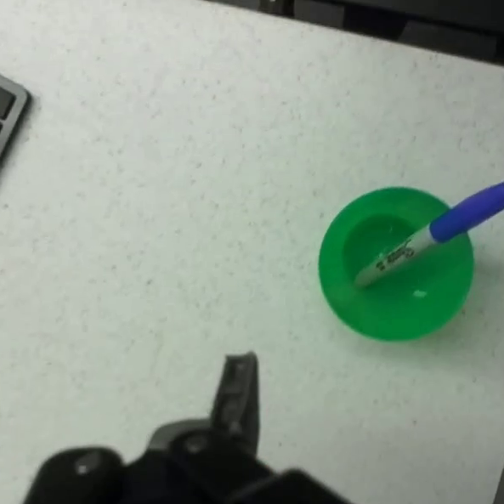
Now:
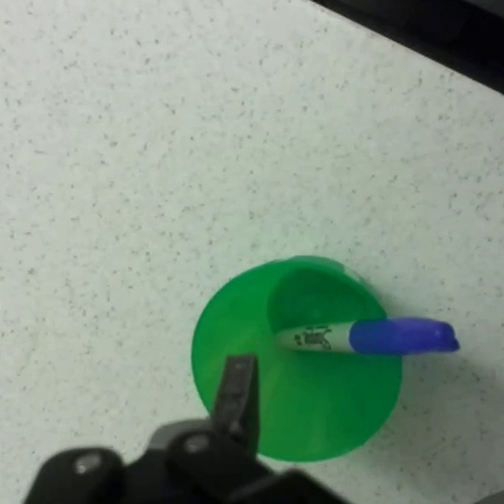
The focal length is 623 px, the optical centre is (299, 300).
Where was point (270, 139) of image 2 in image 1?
[317, 133]
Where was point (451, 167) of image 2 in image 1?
[453, 121]
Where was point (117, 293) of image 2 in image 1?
[222, 281]
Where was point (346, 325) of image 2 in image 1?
[424, 228]
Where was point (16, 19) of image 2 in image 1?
[108, 91]
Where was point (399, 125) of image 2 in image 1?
[408, 100]
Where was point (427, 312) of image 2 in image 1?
hidden
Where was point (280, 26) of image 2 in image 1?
[307, 51]
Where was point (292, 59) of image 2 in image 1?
[321, 72]
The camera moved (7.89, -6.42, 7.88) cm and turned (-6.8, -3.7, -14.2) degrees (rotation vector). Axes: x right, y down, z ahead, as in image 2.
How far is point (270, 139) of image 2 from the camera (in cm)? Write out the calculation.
In image 1: (317, 133)
Lens distortion: small
Corrected for the turn = (317, 133) rotated by (6.8, 3.7, 14.2) degrees = (410, 65)
Parallax in x = 410 - 270 = 140 px
Pixels from centre = 410 - 299 = 111 px
Depth = (focal length × move right - pixels from centre × move ahead) / parallax = (623 × 7.89 - 111 × 7.88) / 140 = (4915.47 - 874.68) / 140 = 4040.79 / 140 = 28.9 cm
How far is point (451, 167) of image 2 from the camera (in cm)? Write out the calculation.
In image 1: (453, 121)
Lens distortion: small
Corrected for the turn = (453, 121) rotated by (6.8, 3.7, 14.2) degrees = (554, 86)
Parallax in x = 554 - 451 = 103 px
Pixels from centre = 554 - 299 = 255 px
Depth = (focal length × move right - pixels from centre × move ahead) / parallax = (623 × 7.89 - 255 × 7.88) / 103 = (4915.47 - 2009.4) / 103 = 2906.07 / 103 = 28.2 cm
